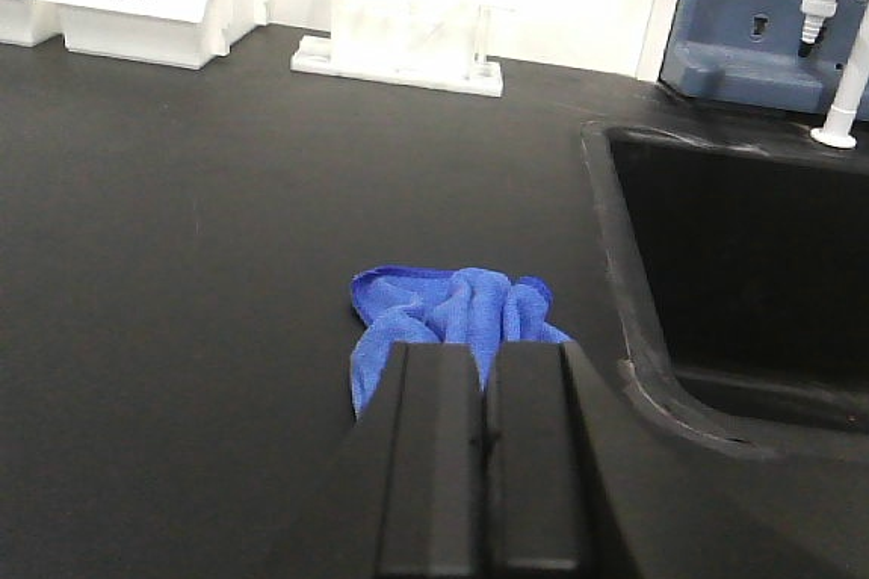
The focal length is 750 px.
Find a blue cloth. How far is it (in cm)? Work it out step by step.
Pixel: (472, 306)
Opposite edges: (356, 343), (551, 299)
Size in the image = √((551 - 356)² + (343 - 299)²) = 200 px
True size ≈ 9.9 cm
Distance = focal length × true size / size in the image = 750 × 9.9 / 200 = 37.1 cm
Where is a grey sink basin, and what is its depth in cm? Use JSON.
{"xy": [791, 271], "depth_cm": 80.3}
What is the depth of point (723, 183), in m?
0.77
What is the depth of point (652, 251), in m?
0.80
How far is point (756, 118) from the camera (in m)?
0.83
